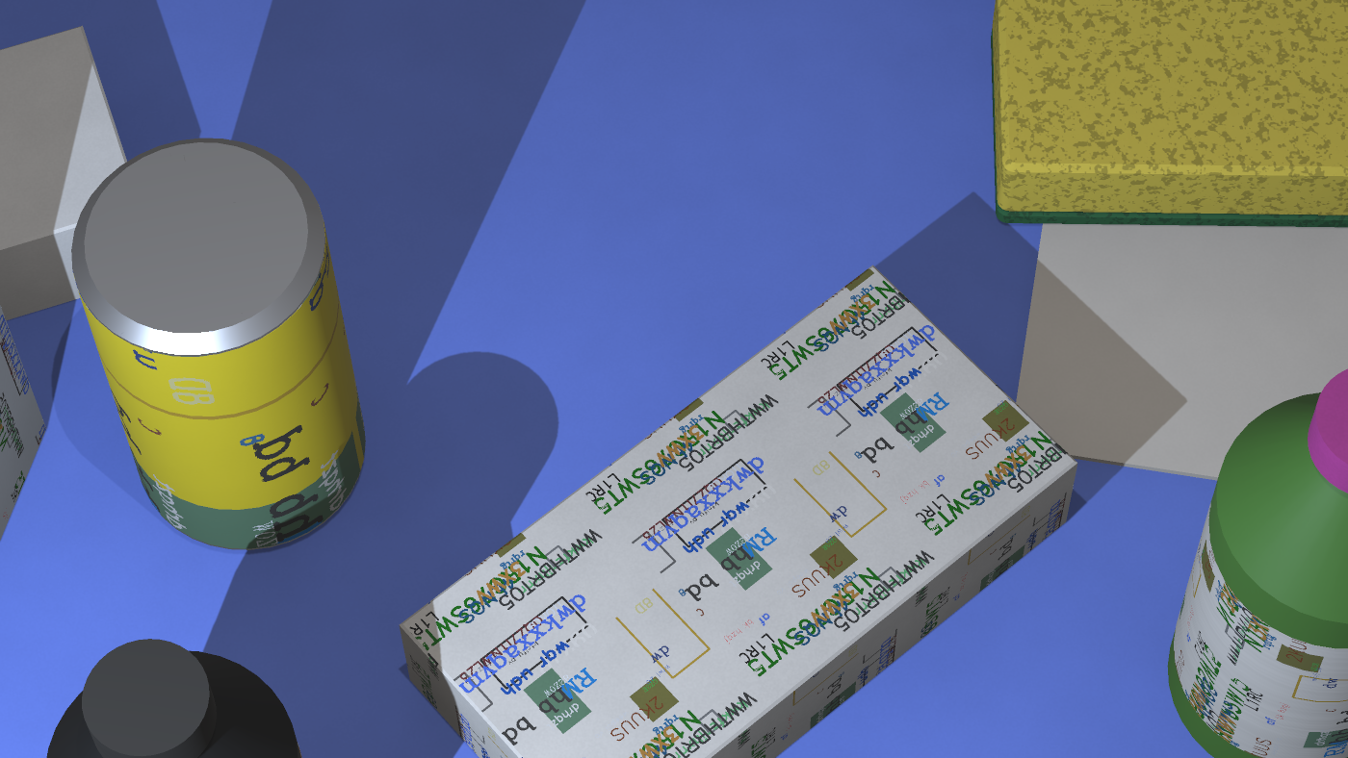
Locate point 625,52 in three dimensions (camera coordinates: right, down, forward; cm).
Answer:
(-1.5, -10.1, 104.7)

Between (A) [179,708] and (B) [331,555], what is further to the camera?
(B) [331,555]

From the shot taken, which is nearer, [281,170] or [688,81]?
[281,170]

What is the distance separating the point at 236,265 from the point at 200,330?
0.021m

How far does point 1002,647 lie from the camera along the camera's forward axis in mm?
948

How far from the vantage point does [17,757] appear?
93.6 cm

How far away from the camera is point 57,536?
38.14 inches

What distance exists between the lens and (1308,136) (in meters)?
0.990

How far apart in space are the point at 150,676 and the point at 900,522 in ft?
0.749

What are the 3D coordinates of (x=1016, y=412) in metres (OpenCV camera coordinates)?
(0.095, 0.009, 0.941)

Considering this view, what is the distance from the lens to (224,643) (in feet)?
3.123

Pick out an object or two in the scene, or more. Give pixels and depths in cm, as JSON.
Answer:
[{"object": "can", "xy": [222, 341], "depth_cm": 86.1}]

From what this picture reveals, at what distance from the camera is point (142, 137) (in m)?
1.034

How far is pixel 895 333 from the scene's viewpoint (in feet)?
3.128

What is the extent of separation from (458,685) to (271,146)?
8.31 inches

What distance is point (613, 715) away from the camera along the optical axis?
0.898m

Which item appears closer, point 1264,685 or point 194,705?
point 194,705

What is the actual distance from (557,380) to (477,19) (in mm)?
132
